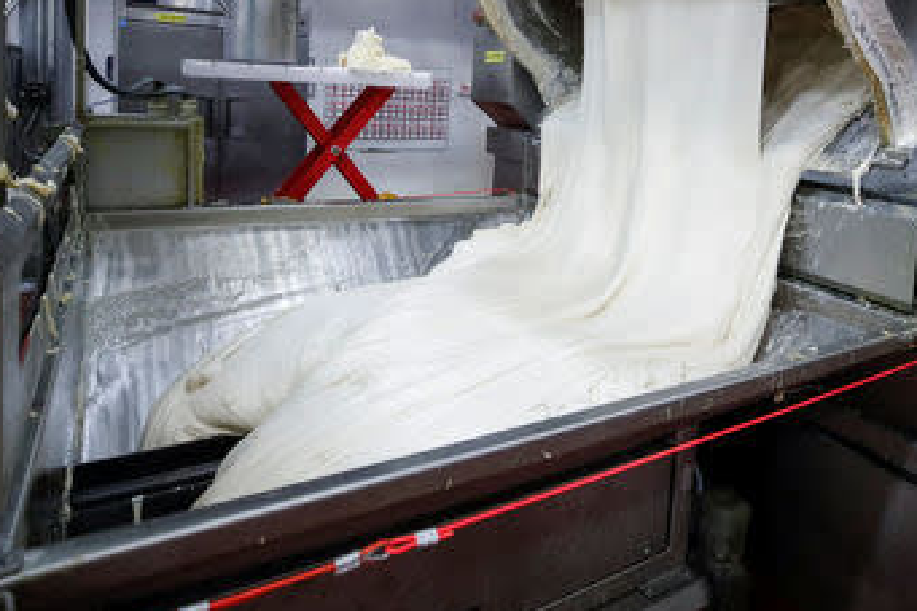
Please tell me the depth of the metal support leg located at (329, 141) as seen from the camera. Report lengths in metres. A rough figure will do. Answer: 4.5 m
